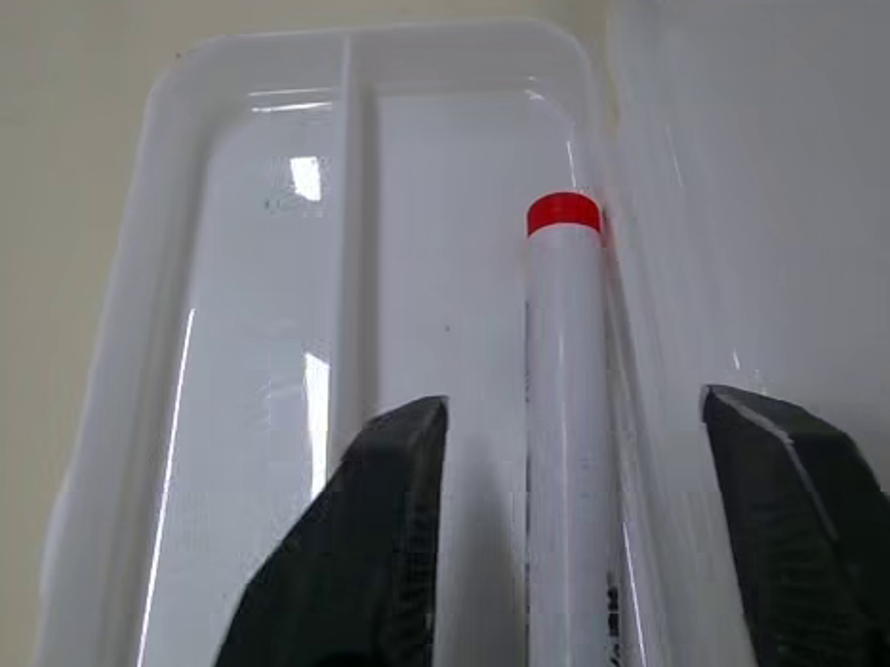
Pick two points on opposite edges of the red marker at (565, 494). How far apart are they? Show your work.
Physical size: about 1.2 cm
Opposite edges: (528, 494), (614, 494)
Size in the image = 614 - 528 = 86 px
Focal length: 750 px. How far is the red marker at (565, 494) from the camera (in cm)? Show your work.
Distance = focal length * physical size / size in the image = 750 * 1.2 / 86 = 10.5 cm
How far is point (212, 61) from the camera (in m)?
0.167
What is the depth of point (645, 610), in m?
0.109
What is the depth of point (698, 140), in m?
0.153
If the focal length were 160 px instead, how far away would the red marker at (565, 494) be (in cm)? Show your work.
Distance = focal length * physical size / size in the image = 160 * 1.2 / 86 = 2.2 cm
